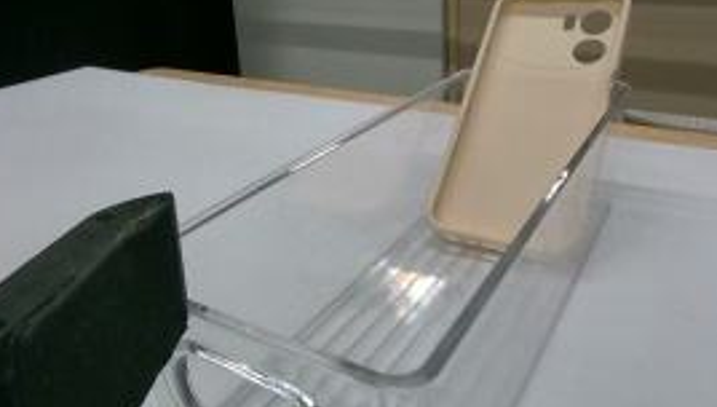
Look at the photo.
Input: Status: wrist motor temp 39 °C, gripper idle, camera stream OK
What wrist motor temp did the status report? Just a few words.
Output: 39 °C
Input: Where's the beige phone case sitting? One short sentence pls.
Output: It's leaning inside the clear plastic bin at the far end.
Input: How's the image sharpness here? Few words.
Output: Soft and slightly blurry.
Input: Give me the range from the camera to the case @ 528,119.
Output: The camera is separated from the case @ 528,119 by 313 millimeters.
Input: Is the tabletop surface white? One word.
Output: Yes
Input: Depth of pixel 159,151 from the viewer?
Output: Measured from the camera, pixel 159,151 is 465 millimeters away.
